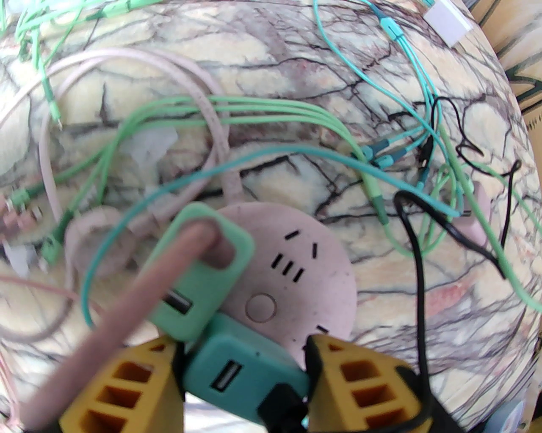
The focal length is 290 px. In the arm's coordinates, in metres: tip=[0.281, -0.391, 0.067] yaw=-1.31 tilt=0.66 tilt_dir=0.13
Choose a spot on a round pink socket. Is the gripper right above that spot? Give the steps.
Round pink socket: at (297, 271)
Where the gripper would land: (232, 338)
Offset right in the image ≈ 0.034 m
Offset up in the image ≈ 0.022 m
Image right, in the arm's axes = (cos(yaw), sin(yaw)) = (cos(-1.31), sin(-1.31)) = (0.258, -0.966)
Image up, in the arm's axes = (-sin(yaw), cos(yaw)) = (0.966, 0.258)
Move = offset right × image right + offset up × image up = 0.034 × (0.258, -0.966) + 0.022 × (0.966, 0.258) = (0.030, -0.027) m
New position = tip + move = (0.281, -0.391) + (0.030, -0.027) = (0.311, -0.418) m
Distance to move = √(0.030² + (-0.027)²) = 0.040 m
Lined up (within 0.02 m)? 0.040 ≥ 0.02, so no
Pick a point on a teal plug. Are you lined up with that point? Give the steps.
Teal plug: at (241, 377)
Where the gripper would land: (232, 338)
Offset right in the image ≈ 0.002 m
Offset up in the image ≈ -0.011 m
Image right, in the arm's axes = (cos(yaw), sin(yaw)) = (cos(-1.31), sin(-1.31)) = (0.258, -0.966)
Image up, in the arm's axes = (-sin(yaw), cos(yaw)) = (0.966, 0.258)
Move = offset right × image right + offset up × image up = 0.002 × (0.258, -0.966) + (-0.011) × (0.966, 0.258) = (-0.010, -0.005) m
New position = tip + move = (0.281, -0.391) + (-0.010, -0.005) = (0.271, -0.396) m
Distance to move = √((-0.010)² + (-0.005)²) = 0.011 m
Lined up (within 0.02 m)? 0.011 < 0.02, so yes
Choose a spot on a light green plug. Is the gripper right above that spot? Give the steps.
Light green plug: at (199, 271)
Where the gripper would land: (232, 338)
Offset right in the image ≈ -0.010 m
Offset up in the image ≈ 0.024 m
Image right, in the arm's axes = (cos(yaw), sin(yaw)) = (cos(-1.31), sin(-1.31)) = (0.258, -0.966)
Image up, in the arm's axes = (-sin(yaw), cos(yaw)) = (0.966, 0.258)
Move = offset right × image right + offset up × image up = -0.010 × (0.258, -0.966) + 0.024 × (0.966, 0.258) = (0.021, 0.016) m
New position = tip + move = (0.281, -0.391) + (0.021, 0.016) = (0.302, -0.375) m
Distance to move = √(0.021² + 0.016²) = 0.026 m
Lined up (within 0.02 m)? 0.026 ≥ 0.02, so no
